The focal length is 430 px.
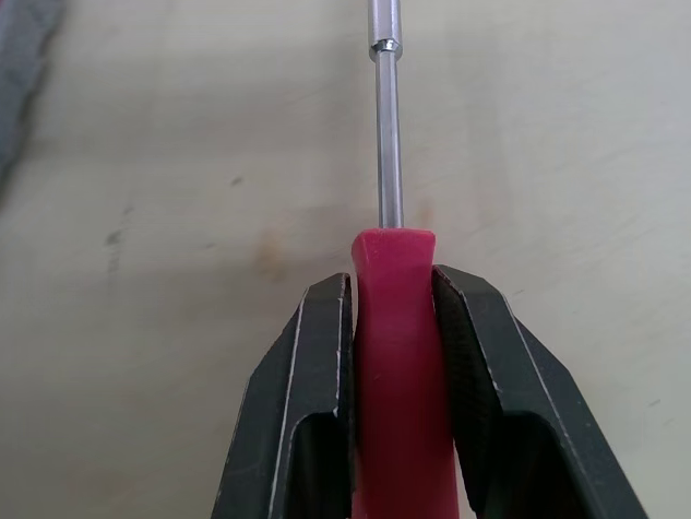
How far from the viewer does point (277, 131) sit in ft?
0.425

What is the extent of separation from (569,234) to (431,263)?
0.055 metres

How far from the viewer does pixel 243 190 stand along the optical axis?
0.124m

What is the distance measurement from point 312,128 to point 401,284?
6.5cm

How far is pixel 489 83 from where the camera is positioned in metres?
0.136

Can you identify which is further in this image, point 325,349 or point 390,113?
point 390,113

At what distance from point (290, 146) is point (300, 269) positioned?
0.039 meters

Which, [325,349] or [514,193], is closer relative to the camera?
[325,349]

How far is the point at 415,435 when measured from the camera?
7.4 centimetres

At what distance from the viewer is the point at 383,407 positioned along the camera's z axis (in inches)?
2.98

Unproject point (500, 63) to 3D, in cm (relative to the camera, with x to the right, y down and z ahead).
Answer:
(5.1, -6.4, 13.8)

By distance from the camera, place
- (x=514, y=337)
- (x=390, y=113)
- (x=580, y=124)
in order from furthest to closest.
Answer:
(x=580, y=124) > (x=390, y=113) > (x=514, y=337)

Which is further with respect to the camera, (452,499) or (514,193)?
(514,193)

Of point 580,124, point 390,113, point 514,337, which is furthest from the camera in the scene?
point 580,124

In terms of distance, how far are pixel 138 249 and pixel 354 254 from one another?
0.064 meters

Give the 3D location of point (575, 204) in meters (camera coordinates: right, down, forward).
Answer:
(0.068, -0.016, 0.123)

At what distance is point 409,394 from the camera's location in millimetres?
76

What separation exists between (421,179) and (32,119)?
0.119 meters

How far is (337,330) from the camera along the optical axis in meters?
0.073

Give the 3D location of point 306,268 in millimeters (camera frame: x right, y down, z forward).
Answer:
(-11, 2, 116)

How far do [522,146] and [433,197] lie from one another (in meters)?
0.033

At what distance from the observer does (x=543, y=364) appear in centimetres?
6.4

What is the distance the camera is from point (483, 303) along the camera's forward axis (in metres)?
0.076
